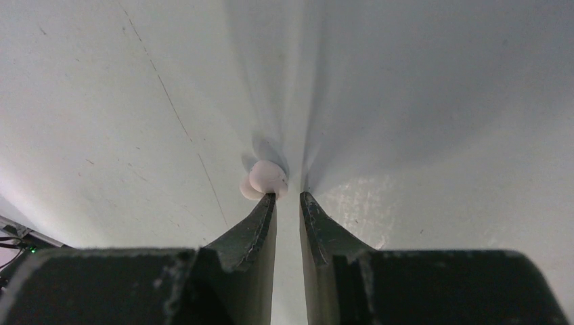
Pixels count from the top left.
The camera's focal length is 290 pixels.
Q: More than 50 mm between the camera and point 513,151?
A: Yes
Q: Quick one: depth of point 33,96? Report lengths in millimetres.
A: 196 mm
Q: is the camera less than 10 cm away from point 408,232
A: No
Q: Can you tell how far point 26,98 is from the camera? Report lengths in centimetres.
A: 20.2 cm
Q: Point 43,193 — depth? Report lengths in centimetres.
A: 32.9 cm
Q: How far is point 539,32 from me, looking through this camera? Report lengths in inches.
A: 2.9 in
